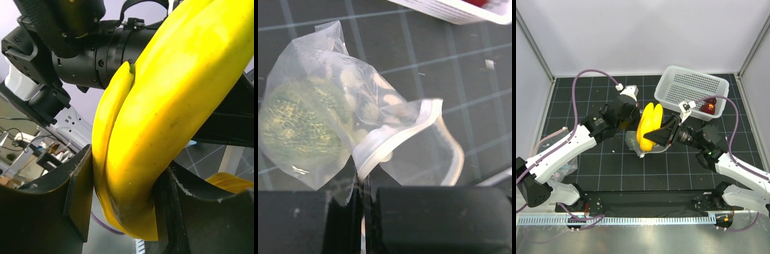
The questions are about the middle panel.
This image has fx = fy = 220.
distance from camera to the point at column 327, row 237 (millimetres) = 34
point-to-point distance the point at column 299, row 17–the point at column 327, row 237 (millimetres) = 391
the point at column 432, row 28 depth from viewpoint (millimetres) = 455
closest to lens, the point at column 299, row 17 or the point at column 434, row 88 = point at column 299, row 17
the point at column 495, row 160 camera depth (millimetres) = 545
